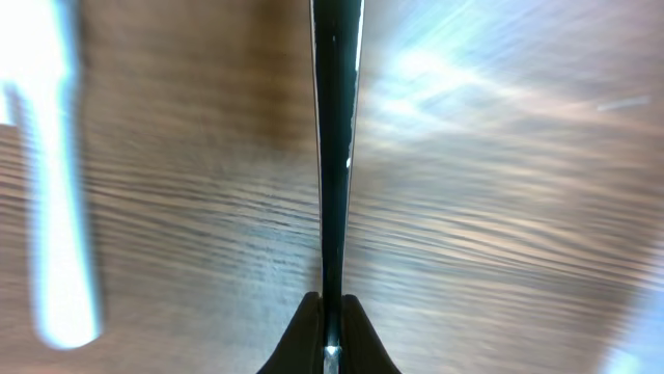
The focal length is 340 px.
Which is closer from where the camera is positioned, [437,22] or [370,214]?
[437,22]

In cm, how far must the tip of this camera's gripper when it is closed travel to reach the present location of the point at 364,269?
4.2

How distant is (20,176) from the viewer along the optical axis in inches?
4.80

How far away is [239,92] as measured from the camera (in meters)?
0.112

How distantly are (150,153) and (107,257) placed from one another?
0.050 m

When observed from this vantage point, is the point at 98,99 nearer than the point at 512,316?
Yes

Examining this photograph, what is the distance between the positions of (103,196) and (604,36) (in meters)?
0.180

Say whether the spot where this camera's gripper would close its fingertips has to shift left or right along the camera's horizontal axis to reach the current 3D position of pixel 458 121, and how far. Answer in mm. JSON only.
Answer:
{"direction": "right", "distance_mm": 44}

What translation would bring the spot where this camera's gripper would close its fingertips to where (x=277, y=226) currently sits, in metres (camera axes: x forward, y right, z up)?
(0.034, -0.020, 0.019)

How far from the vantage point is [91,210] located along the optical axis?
12.7 centimetres

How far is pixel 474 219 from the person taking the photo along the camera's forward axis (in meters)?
0.128

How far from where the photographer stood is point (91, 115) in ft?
0.376

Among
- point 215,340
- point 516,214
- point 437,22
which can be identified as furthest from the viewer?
point 215,340

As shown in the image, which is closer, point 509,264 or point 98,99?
point 98,99

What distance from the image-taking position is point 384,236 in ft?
0.427

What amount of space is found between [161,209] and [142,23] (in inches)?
2.51

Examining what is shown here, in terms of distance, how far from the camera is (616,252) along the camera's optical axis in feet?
0.434

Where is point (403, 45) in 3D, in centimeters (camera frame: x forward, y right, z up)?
(10.7, 2.2, 4.5)

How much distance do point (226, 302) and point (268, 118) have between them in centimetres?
8.0

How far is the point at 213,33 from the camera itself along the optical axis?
4.16 inches

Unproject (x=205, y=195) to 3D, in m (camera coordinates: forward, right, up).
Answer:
(0.125, -0.047, -0.003)

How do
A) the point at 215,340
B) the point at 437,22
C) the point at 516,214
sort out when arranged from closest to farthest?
1. the point at 437,22
2. the point at 516,214
3. the point at 215,340

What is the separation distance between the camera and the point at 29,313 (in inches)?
5.65

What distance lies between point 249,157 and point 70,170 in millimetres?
66

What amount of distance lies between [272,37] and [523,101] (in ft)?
0.280

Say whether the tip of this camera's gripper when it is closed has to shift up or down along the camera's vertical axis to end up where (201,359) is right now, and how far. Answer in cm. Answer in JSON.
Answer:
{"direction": "down", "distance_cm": 4.5}

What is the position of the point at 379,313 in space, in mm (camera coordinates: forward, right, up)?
(143, 19, -53)
